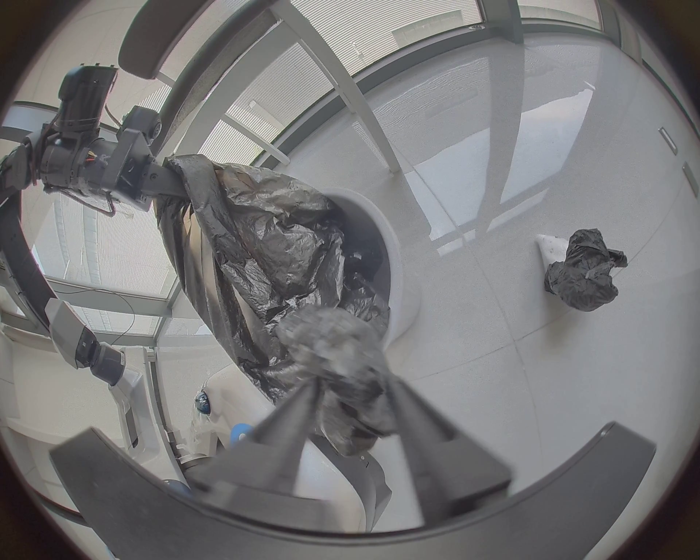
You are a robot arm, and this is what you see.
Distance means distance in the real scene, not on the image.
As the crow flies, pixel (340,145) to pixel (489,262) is 22.2 inches.
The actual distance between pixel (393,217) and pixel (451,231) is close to 5.3 inches.
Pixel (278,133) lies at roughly 25.7 inches from the camera.
